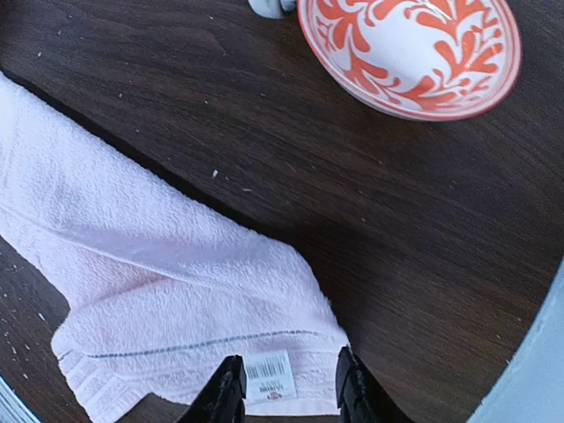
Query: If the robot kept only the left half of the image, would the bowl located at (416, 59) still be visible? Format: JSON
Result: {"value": "no"}
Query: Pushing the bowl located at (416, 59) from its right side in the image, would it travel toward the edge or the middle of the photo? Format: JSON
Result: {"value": "the middle"}
